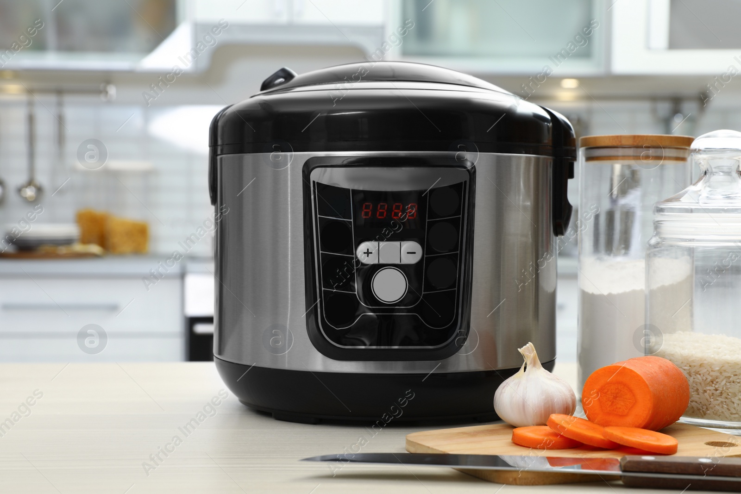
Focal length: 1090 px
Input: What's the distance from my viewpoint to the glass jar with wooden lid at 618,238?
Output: 36.3 in
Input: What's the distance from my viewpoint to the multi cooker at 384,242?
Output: 34.1 in
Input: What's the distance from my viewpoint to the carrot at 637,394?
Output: 31.2 in
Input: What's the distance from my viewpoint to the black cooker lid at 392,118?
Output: 33.7 in
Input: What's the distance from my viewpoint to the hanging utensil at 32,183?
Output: 104.0 in
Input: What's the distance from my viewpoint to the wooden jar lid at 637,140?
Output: 35.8 in
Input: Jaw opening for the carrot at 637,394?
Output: 2.0 in
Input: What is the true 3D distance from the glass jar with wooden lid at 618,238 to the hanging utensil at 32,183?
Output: 79.2 in
